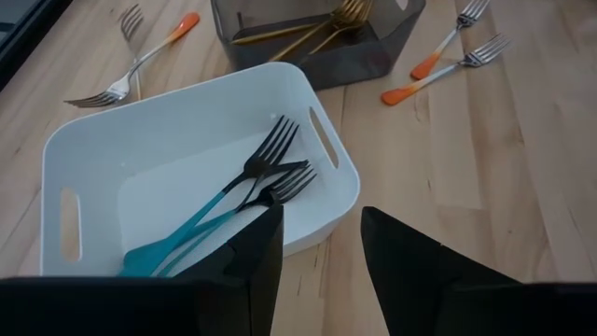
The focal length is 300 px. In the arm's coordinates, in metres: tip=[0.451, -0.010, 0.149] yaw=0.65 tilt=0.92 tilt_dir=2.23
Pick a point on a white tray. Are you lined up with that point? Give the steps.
White tray: at (187, 122)
Going straight down, the gripper lands at: (316, 298)
Gap right in the picture: about -0.108 m
Gap up in the picture: about 0.131 m
Picture right, in the arm's axes = (cos(yaw), sin(yaw)) = (cos(0.65), sin(0.65)) = (0.796, 0.605)
Picture up, in the arm's axes = (-sin(yaw), cos(yaw)) = (-0.605, 0.796)
Move = gap right * picture right + gap up * picture up = -0.108 * (0.796, 0.605) + 0.131 * (-0.605, 0.796) = (-0.165, 0.039) m
Goal = tip + move = (0.451, -0.010) + (-0.165, 0.039) = (0.286, 0.029) m
Length of the move = sqrt((-0.165)^2 + 0.039^2) = 0.170 m
Lined up (within 0.02 m)? 0.170 >= 0.02, so no
